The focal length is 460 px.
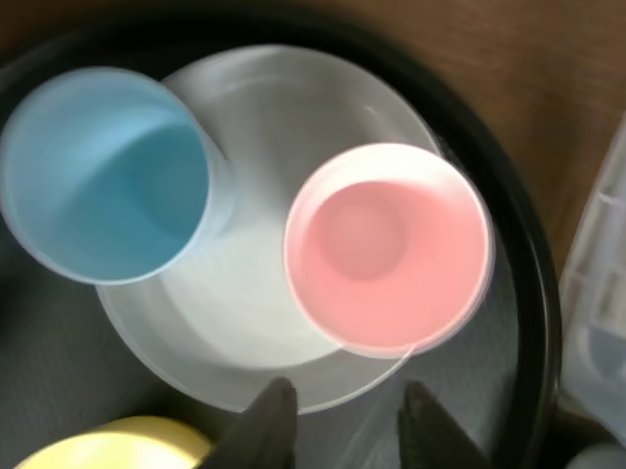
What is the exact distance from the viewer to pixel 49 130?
0.183 meters

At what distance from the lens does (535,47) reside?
25.5 cm

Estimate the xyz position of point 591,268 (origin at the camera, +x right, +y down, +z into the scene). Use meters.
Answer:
(0.153, 0.019, 0.244)

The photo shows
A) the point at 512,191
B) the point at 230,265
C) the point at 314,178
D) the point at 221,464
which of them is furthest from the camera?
the point at 230,265

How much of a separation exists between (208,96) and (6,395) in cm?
20.2

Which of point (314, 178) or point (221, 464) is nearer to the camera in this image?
point (221, 464)

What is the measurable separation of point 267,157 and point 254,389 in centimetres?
12.6

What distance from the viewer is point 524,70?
0.256m

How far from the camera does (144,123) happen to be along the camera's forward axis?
0.741 feet

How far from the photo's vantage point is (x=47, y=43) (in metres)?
0.246

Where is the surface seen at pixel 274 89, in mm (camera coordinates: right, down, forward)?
(-20, -77, 248)

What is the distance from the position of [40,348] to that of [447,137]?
253mm

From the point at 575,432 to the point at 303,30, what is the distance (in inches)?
10.35

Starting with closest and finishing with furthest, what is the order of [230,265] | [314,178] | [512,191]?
[314,178] < [512,191] < [230,265]

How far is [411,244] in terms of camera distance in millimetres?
243

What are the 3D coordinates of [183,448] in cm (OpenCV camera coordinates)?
(-6.2, 10.2, 22.5)

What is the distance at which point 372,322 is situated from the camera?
7.51 inches

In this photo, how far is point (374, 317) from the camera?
0.196 meters

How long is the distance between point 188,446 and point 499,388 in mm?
170

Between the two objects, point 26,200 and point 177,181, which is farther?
point 177,181

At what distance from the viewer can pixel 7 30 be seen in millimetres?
264

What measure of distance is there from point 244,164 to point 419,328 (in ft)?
0.440

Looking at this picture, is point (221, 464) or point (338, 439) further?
point (338, 439)
